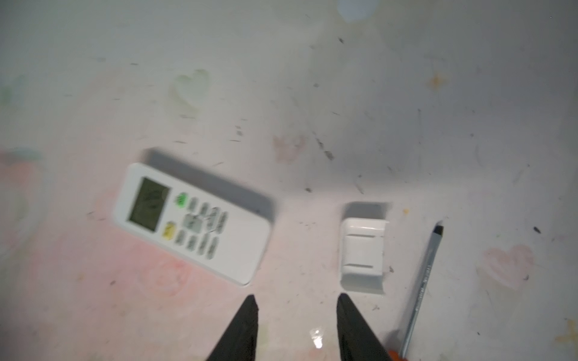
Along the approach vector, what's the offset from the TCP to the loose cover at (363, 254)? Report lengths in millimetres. 65 mm
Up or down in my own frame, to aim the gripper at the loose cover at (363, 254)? down
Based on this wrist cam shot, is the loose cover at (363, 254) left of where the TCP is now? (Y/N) N
